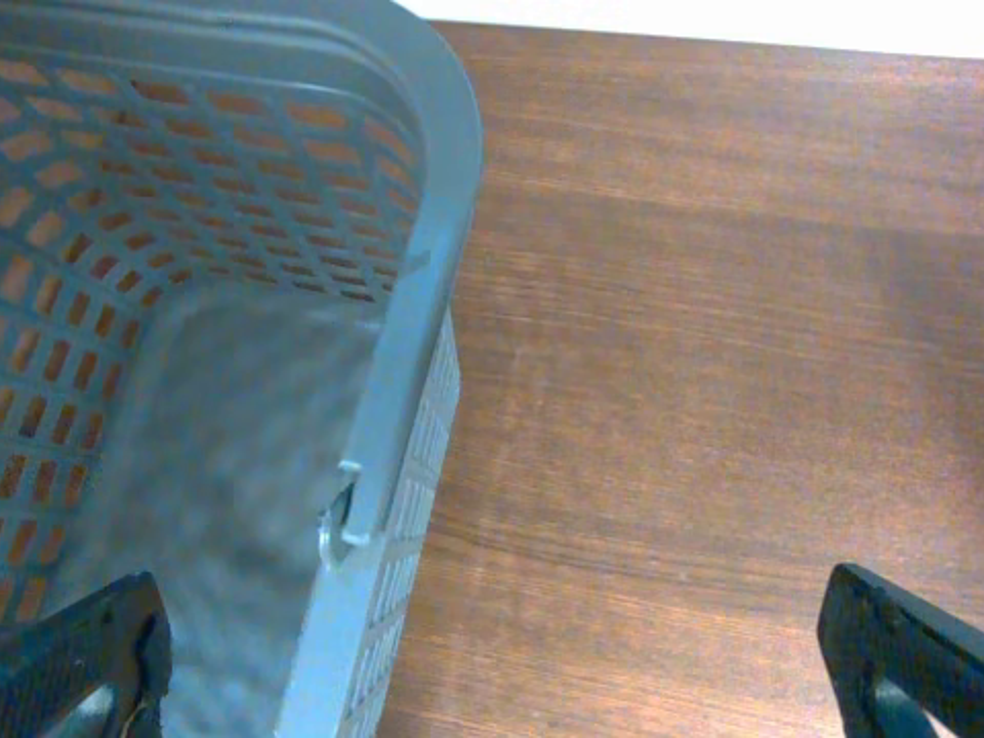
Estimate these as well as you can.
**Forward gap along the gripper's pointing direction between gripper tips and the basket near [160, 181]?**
About 0.289 metres.

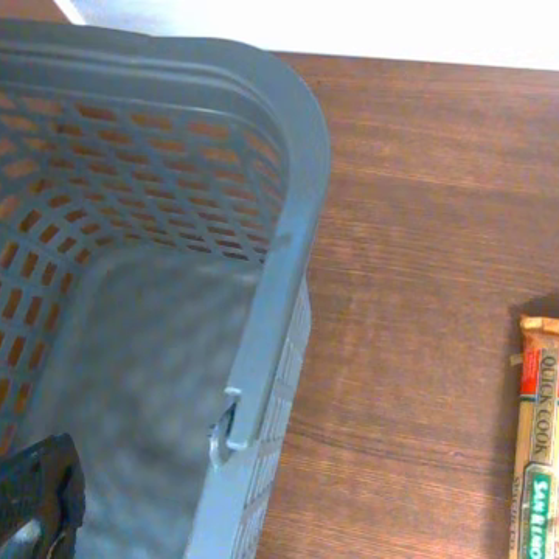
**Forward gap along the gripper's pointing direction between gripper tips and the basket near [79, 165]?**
About 0.287 metres.

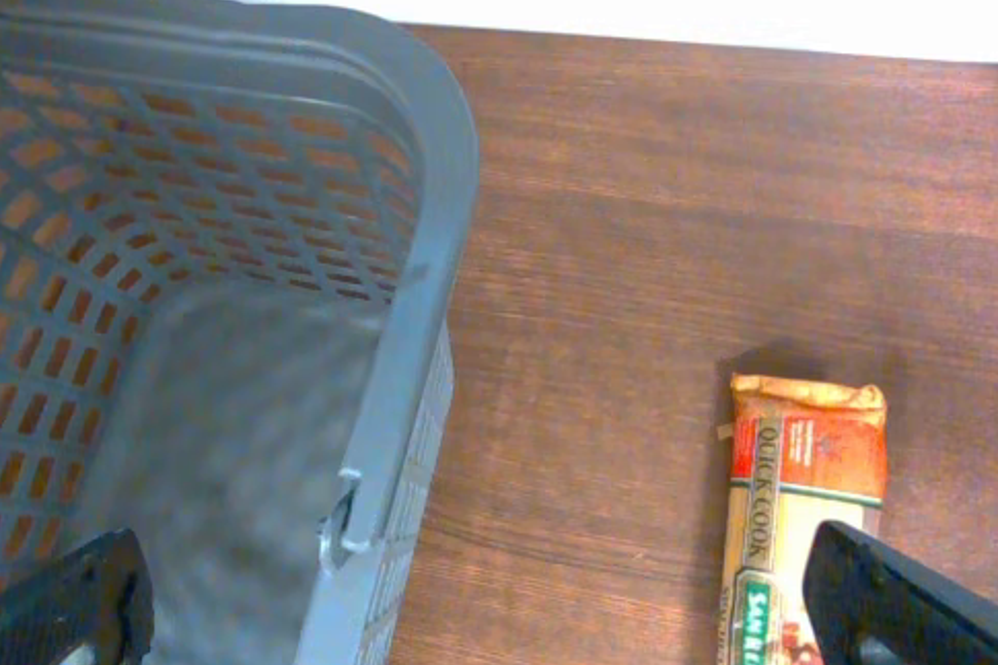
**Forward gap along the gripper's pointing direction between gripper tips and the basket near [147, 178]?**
About 0.293 metres.

